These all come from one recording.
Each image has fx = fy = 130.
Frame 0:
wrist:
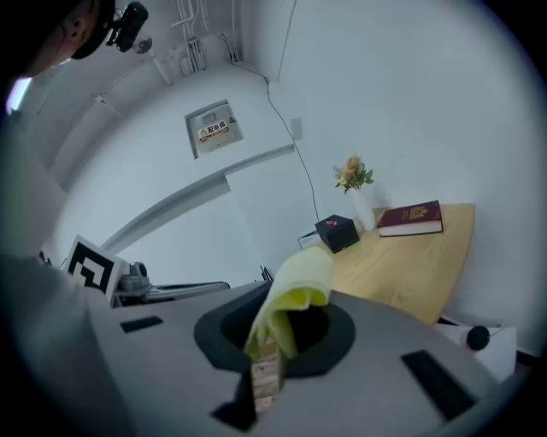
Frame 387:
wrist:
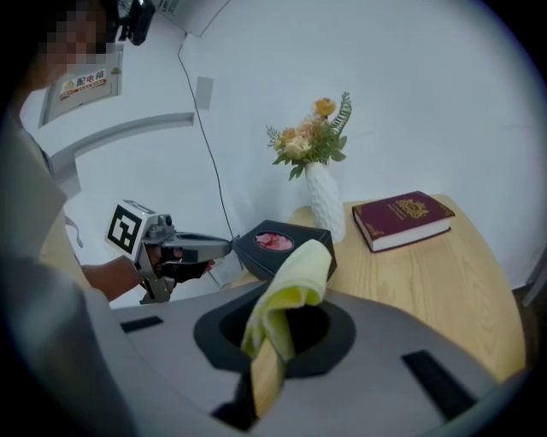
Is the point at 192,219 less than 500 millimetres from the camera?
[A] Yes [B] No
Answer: B
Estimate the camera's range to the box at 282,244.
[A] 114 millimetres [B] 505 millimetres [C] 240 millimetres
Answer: C
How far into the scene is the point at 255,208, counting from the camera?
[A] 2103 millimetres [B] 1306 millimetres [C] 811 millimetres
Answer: C
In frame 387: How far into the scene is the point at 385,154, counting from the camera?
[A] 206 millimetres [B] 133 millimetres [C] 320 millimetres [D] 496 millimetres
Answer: C
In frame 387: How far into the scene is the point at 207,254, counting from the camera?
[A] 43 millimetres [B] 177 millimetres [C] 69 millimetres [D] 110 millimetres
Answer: B
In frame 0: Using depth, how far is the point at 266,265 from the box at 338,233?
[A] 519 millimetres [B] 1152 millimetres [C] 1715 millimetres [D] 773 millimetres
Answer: D
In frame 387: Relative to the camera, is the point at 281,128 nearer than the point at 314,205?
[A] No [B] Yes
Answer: A
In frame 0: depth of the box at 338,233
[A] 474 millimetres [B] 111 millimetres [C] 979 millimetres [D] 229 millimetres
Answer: A
